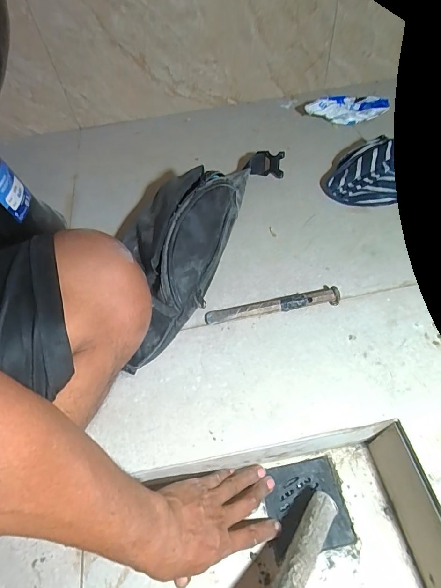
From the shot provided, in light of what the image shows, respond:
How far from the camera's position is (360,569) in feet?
1.355

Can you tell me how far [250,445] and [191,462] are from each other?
0.228 ft

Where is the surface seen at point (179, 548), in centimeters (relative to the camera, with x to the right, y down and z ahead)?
(-4.0, 24.9, 33.9)

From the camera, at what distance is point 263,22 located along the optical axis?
2.505 feet

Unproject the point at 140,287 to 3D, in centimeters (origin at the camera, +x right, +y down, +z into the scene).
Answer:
(-8.5, -0.7, 36.7)

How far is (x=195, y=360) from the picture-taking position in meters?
0.456

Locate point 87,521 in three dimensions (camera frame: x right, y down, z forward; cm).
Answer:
(-10.1, 17.3, 26.3)

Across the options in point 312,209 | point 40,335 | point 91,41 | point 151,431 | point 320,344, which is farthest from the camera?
point 91,41

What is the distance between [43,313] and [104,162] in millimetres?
558

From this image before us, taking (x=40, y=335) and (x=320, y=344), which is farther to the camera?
(x=320, y=344)

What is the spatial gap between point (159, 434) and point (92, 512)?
142mm

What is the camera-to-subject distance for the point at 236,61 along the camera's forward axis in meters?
0.794

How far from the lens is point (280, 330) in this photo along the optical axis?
0.476 m

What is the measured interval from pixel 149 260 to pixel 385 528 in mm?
456

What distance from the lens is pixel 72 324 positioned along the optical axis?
1.021 feet

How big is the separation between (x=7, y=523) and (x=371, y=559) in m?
0.409

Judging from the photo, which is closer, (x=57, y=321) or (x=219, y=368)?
(x=57, y=321)

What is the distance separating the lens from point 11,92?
0.752 metres

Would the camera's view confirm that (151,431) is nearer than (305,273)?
Yes

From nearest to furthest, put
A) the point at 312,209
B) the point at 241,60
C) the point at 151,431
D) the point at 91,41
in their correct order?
the point at 151,431 < the point at 312,209 < the point at 91,41 < the point at 241,60

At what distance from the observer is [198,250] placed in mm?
481

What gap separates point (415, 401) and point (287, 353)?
15.7 centimetres

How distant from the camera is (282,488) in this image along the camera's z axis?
0.470 metres
